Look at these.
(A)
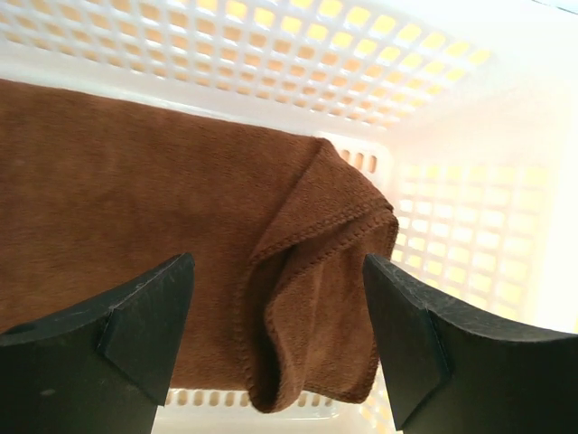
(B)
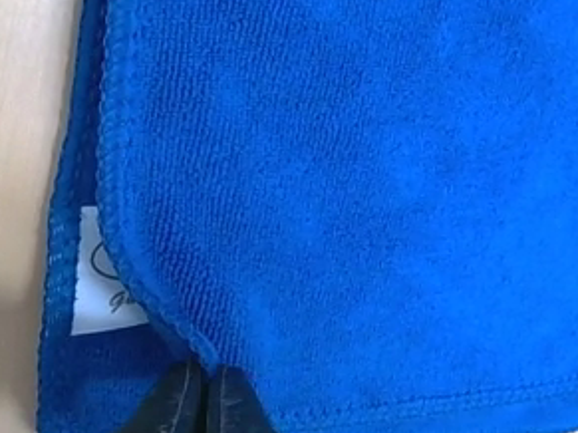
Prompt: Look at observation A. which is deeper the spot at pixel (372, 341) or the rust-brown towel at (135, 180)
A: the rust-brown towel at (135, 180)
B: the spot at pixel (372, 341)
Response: B

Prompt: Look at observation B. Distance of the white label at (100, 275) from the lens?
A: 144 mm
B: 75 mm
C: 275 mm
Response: A

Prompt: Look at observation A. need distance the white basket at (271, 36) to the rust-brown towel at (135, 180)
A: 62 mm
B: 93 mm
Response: B

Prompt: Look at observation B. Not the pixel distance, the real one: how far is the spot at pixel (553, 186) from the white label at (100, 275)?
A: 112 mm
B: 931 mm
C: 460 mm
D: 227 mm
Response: A

